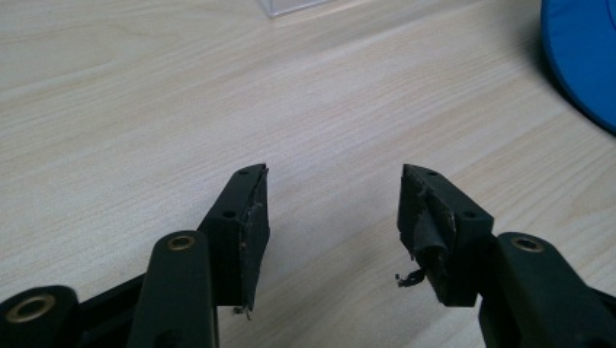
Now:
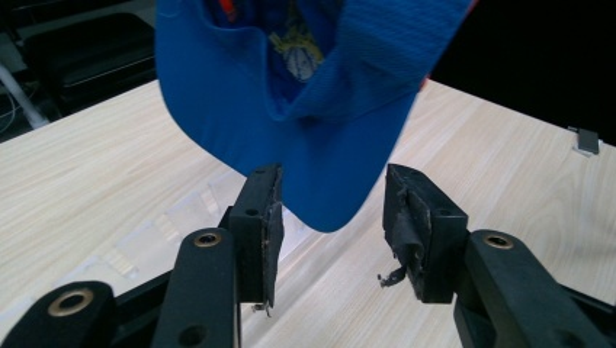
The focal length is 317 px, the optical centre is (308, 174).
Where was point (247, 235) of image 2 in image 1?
on the gripper
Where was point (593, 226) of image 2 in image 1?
out of view
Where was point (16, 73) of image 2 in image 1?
out of view
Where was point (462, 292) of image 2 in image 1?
on the gripper
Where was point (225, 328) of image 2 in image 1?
on the gripper
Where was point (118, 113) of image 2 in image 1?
out of view
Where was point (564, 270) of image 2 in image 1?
out of view
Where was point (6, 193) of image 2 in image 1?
out of view
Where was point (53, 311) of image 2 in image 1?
on the gripper
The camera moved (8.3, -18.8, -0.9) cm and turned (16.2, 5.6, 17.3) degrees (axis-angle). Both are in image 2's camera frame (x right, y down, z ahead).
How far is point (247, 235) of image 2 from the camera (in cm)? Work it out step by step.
Match in image 1: it moves with the camera, so can't triangulate
Estimated depth ≈ 7.5 cm
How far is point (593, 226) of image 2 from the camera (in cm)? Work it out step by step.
Match in image 1: out of view, so can't triangulate
Estimated depth ≈ 30.4 cm
